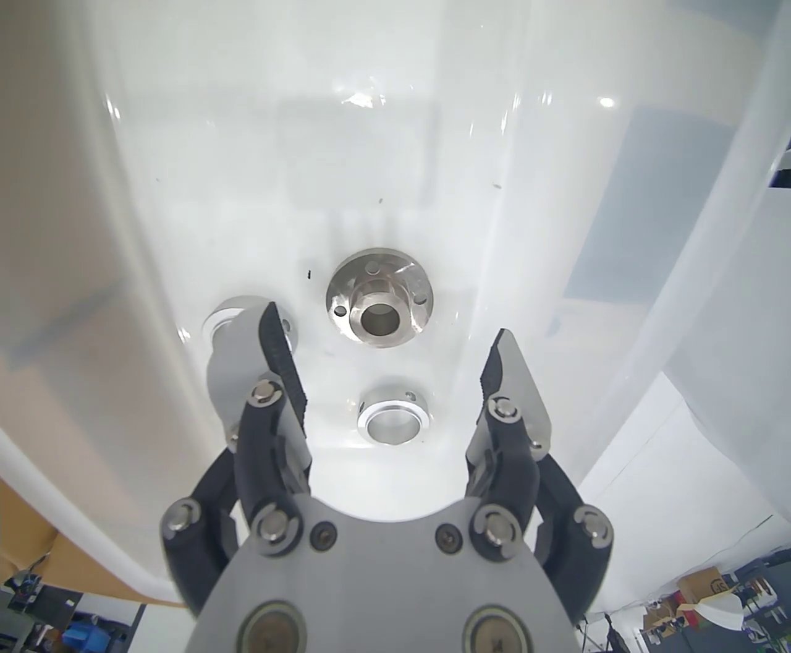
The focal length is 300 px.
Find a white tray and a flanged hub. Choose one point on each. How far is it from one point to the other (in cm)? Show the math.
White tray: pixel (186, 154), depth ≈ 12.4 cm
Flanged hub: pixel (379, 305), depth ≈ 14.4 cm
Offset across the image ≈ 10.6 cm
Depth offset = 14.4 - 12.4 = 2.0 cm
Distance = √(offset across the image² + depth offset²) = √(10.6² + 2.0²) = 10.8 cm
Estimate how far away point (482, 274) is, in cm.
15.8
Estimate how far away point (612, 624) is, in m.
2.390
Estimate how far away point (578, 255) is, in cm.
15.3
